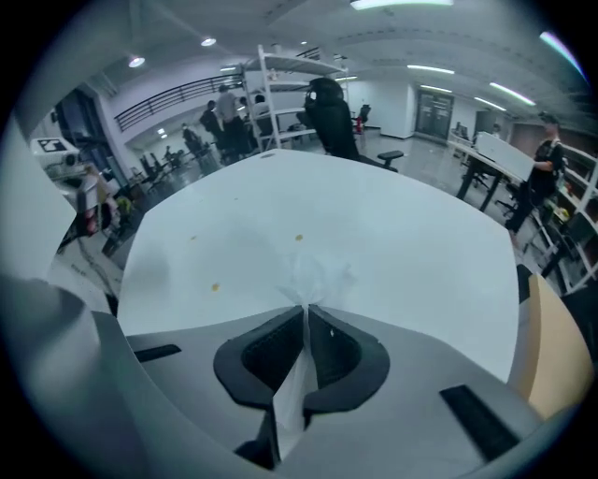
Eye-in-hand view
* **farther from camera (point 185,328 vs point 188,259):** point 188,259
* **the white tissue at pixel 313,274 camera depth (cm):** 13.5
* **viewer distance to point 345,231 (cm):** 17.1
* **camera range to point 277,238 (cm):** 17.6
